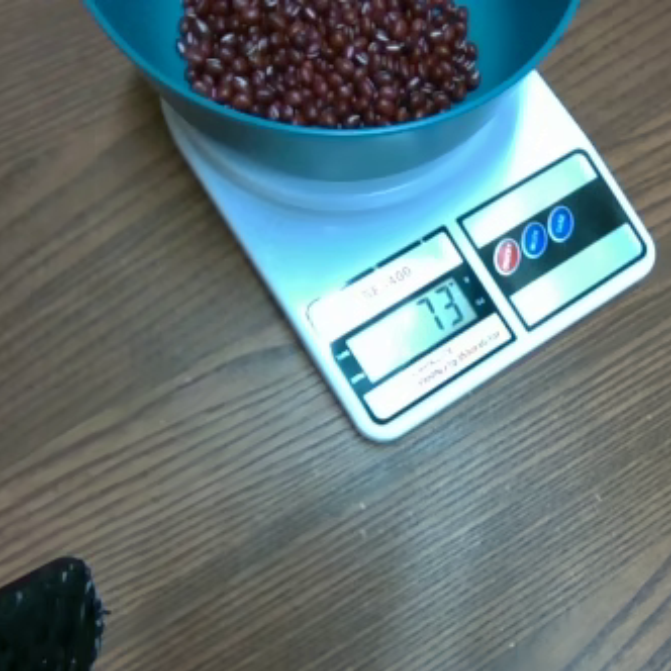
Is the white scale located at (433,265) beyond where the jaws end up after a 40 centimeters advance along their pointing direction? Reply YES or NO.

NO.

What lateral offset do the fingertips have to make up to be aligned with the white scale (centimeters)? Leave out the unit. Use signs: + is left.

-0.5

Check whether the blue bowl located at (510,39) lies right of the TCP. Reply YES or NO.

YES.

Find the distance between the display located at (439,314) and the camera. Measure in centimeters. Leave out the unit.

26.6

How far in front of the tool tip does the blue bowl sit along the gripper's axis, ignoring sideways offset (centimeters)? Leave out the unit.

21.3

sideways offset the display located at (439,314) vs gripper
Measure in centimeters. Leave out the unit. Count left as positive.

-0.7

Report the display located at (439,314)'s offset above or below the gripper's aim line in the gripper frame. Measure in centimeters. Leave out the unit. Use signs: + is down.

2.6

